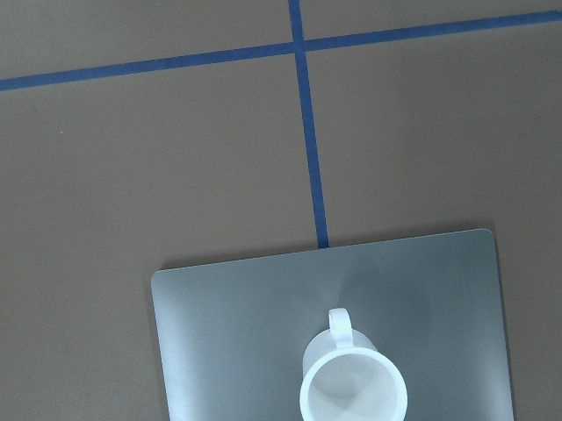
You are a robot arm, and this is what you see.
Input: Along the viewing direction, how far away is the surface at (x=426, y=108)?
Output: 37 cm
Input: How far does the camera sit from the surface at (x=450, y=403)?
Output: 37 cm
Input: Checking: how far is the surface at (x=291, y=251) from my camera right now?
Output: 37 cm
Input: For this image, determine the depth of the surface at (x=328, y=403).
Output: 35 cm
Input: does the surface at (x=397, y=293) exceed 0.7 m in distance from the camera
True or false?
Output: false
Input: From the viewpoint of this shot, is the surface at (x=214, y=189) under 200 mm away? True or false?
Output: false
